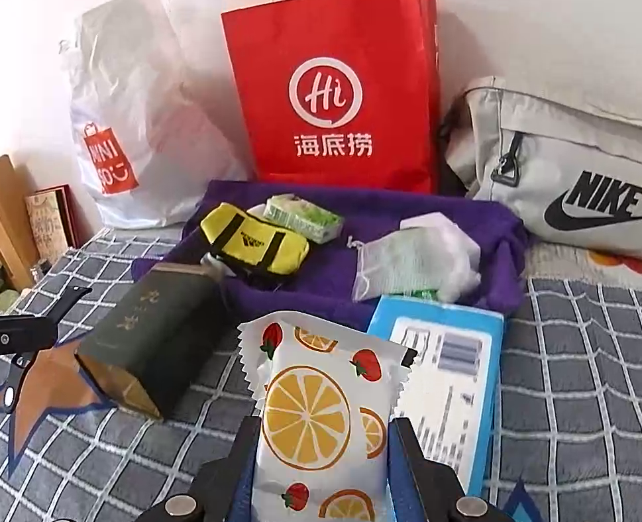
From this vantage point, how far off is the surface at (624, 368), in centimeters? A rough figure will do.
Around 27 cm.
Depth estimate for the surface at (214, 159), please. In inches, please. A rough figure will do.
About 20 in from the camera.
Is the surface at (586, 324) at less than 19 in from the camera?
yes
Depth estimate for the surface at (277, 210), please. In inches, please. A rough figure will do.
It's about 17 in away.
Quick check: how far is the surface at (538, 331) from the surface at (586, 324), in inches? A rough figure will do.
Roughly 2 in in a straight line.
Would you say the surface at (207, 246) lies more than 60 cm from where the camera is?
no
